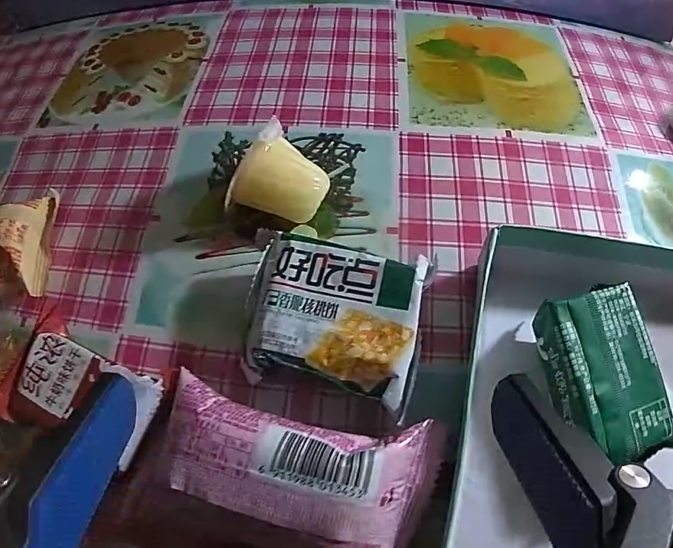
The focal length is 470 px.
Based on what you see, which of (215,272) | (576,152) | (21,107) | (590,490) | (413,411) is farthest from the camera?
(21,107)

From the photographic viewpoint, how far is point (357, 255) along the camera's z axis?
178mm

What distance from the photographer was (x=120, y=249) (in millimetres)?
215

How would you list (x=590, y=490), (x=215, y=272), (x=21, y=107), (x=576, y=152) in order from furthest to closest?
(x=21, y=107) > (x=576, y=152) > (x=215, y=272) > (x=590, y=490)

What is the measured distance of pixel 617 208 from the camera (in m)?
0.215

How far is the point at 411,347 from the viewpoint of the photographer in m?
0.164

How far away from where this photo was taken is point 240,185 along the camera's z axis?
0.625 feet

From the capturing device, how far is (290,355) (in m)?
0.164

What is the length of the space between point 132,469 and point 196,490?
3.5 cm

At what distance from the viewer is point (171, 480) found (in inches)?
5.42

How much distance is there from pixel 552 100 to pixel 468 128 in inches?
2.52

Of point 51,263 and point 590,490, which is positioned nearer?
point 590,490

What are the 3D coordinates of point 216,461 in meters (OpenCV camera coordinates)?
(-0.038, 0.060, 0.138)

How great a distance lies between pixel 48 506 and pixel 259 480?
0.259 feet

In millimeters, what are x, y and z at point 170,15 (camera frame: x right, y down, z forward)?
(-126, -198, 305)

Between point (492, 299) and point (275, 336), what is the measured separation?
0.093 meters

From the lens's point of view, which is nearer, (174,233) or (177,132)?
(174,233)

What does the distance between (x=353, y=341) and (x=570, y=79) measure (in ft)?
0.744

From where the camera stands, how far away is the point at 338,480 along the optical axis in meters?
0.133

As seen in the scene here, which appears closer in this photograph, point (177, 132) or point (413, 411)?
point (413, 411)

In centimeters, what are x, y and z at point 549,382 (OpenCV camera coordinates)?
(8.6, 4.4, 17.3)

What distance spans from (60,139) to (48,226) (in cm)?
8.5

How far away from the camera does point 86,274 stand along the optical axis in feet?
0.690
